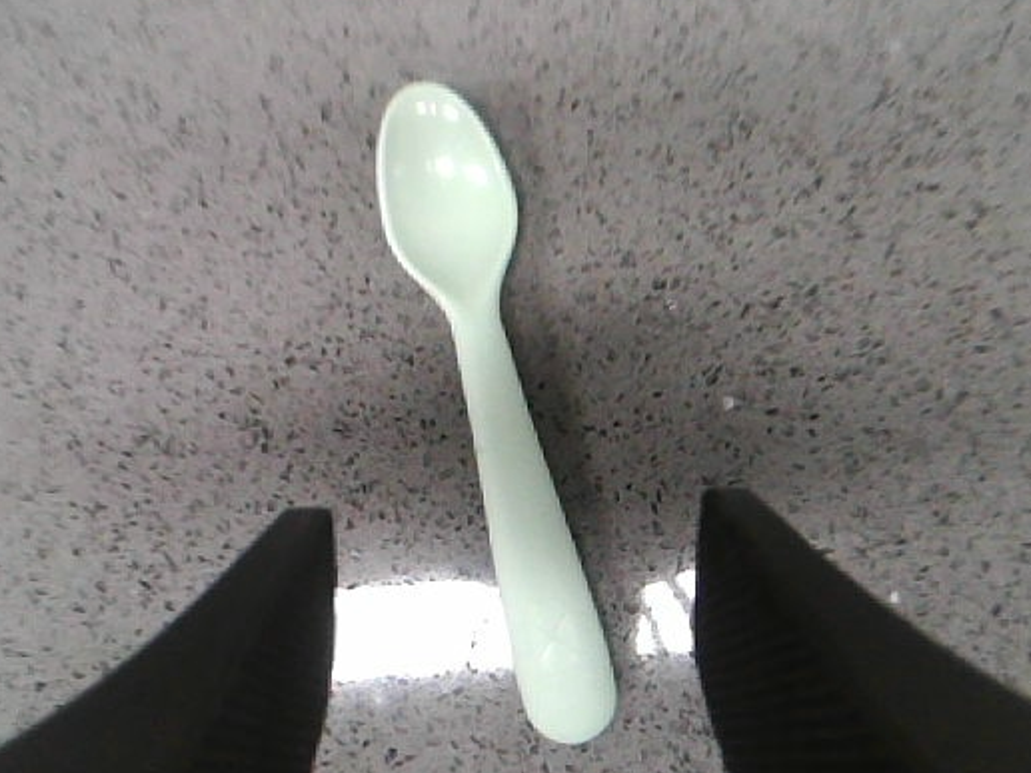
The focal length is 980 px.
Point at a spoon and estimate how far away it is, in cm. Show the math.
Pixel: (498, 428)
Endpoints: (423, 82), (558, 742)
Apparent size = √((558 − 423)² + (742 − 82)²) = 674 px
Actual size ≈ 15.6 cm
Depth = focal length × actual size / apparent size = 980 × 15.6 / 674 = 22.7 cm
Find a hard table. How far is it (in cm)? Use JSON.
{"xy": [894, 176], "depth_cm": 23.5}
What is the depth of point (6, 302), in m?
0.25
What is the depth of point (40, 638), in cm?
23.8
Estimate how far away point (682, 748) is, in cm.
21.0
